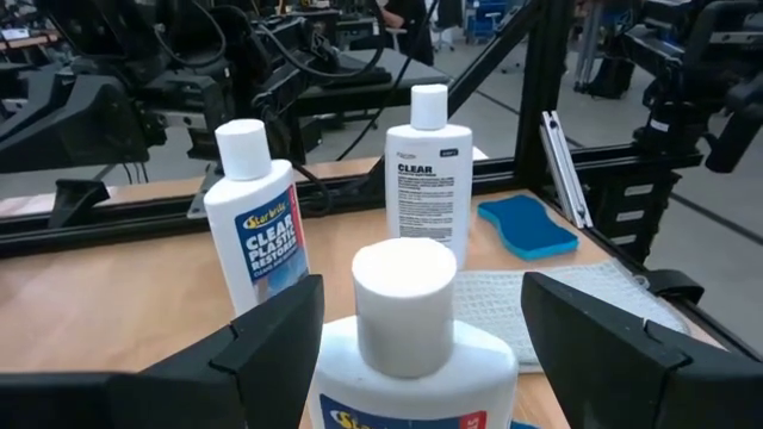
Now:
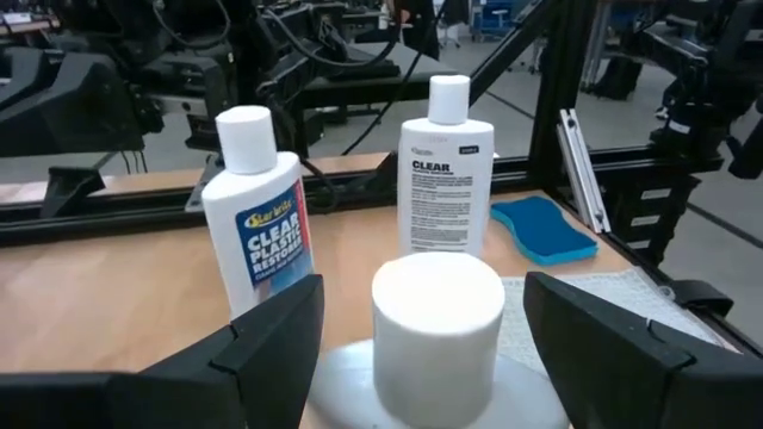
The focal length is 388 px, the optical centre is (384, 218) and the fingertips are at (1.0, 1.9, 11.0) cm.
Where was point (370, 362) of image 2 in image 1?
[354, 330]
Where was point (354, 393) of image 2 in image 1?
[342, 355]
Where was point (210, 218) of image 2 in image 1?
[212, 221]
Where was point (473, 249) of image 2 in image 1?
[457, 245]
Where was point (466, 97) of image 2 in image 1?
[445, 104]
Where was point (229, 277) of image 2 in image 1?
[230, 276]
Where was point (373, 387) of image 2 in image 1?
[357, 348]
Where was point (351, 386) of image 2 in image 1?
[339, 350]
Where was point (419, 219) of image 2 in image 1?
[406, 219]
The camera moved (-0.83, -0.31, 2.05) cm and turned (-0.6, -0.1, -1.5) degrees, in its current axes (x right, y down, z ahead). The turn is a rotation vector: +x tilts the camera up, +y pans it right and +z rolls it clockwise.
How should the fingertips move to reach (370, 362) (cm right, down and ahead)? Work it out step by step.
Match in image 1: (354, 330)
Lens distortion: small
Without the rotation = (354, 330) rotated by (0.6, 0.1, 1.5) degrees = (352, 325)
Shift in y = 325 - 362 = -37 px
Pixels from centre = 325 - 218 = 107 px
Depth = (focal length × move down - pixels from centre × move ahead) / shift = (388 × (-0.31) - 107 × 2.05) / (-37) = (-120.28 - 219.35) / (-37) = -339.63 / (-37) = 9.2 cm
Right of the camera = (x - centre x) × depth / focal length = (370 - 384) × 9.2 / 388 = -0.3 cm
Down from the camera = (y - centre y) × depth / focal length = (362 - 218) × 9.2 / 388 = 3.4 cm
Offset = (right, down, depth) - fingertips = (-0.3, 3.4, 9.2) - (1.0, 1.9, 11.0) = (-1.3, 1.5, -1.8) cm
Between the fingers? yes
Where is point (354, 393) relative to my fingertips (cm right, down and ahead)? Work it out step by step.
Match in image 1: (342, 355)
Lens distortion: small
Without the rotation = (342, 355) rotated by (0.6, 0.1, 1.5) degrees = (339, 349)
Shift in y = 349 - 393 = -44 px
Pixels from centre = 349 - 218 = 131 px
Depth = (focal length × move down - pixels from centre × move ahead) / shift = (388 × (-0.31) - 131 × 2.05) / (-44) = (-120.28 - 268.55) / (-44) = -388.83 / (-44) = 8.8 cm
Right of the camera = (x - centre x) × depth / focal length = (354 - 384) × 8.8 / 388 = -0.7 cm
Down from the camera = (y - centre y) × depth / focal length = (393 - 218) × 8.8 / 388 = 4.0 cm
Offset = (right, down, depth) - fingertips = (-0.7, 4.0, 8.8) - (1.0, 1.9, 11.0) = (-1.7, 2.1, -2.2) cm
Between the fingers? maybe
